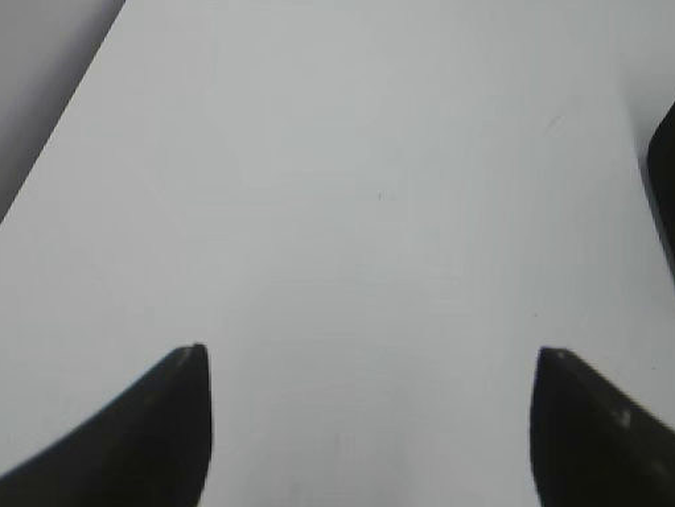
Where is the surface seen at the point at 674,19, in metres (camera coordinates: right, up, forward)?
(0.318, 0.222, 0.601)

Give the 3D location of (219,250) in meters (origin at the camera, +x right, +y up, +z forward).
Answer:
(-0.080, 0.002, 0.444)

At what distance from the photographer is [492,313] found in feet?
1.342

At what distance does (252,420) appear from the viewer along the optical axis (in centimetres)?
36.9

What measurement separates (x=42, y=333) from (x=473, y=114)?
1.169ft

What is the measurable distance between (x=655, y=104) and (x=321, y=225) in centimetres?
30.1

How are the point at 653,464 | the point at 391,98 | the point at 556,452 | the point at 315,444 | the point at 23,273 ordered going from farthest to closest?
the point at 391,98 > the point at 23,273 > the point at 315,444 > the point at 556,452 > the point at 653,464

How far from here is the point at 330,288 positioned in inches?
16.63

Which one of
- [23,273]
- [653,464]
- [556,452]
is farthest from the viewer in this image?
[23,273]

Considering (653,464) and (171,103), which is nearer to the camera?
(653,464)

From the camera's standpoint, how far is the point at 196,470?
0.115 m

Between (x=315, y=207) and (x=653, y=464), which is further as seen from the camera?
(x=315, y=207)

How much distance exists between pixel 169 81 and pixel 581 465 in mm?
537

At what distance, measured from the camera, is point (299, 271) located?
432 mm

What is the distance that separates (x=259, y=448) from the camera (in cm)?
36.0

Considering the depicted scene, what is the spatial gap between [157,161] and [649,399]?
0.373 meters

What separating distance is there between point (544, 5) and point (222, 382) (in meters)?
0.479

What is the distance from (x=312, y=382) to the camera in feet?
1.256

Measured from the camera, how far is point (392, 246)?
1.460ft

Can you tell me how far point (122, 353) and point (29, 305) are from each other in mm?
75

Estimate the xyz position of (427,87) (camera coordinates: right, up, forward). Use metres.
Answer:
(0.077, 0.143, 0.551)

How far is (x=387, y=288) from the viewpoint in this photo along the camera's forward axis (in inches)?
16.63

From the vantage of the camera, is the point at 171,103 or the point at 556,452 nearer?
the point at 556,452
